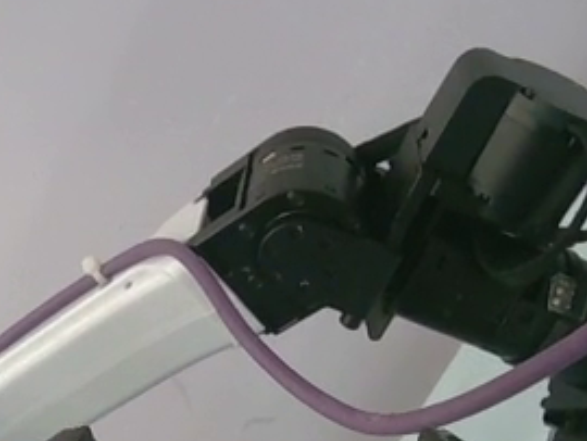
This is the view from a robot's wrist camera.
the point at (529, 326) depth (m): 0.38
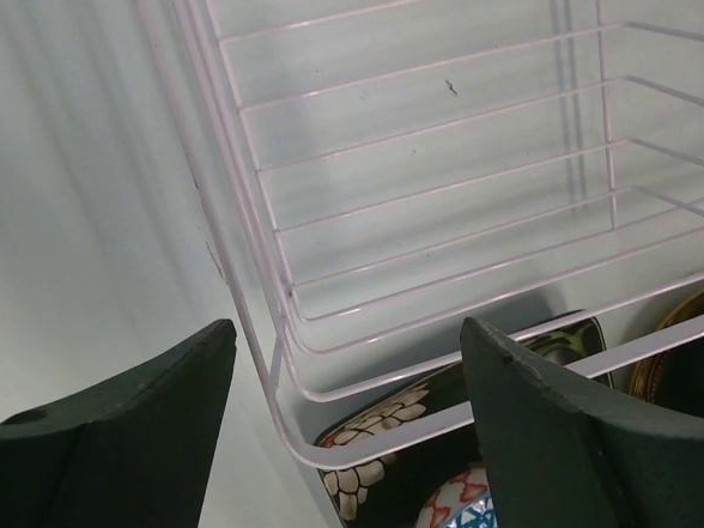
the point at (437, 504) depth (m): 0.27
